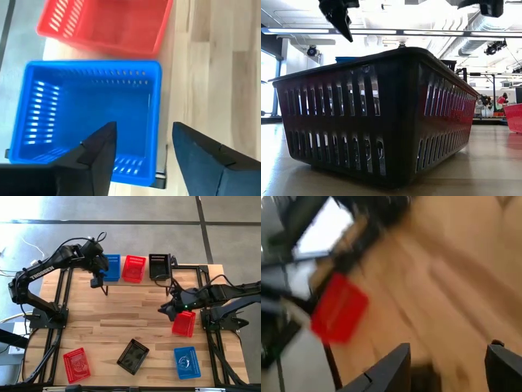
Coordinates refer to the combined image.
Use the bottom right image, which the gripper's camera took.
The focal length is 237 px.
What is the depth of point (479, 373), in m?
0.372
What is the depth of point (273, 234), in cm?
88.7
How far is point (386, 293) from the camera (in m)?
0.555
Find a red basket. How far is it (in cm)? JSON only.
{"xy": [339, 317], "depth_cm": 55.6}
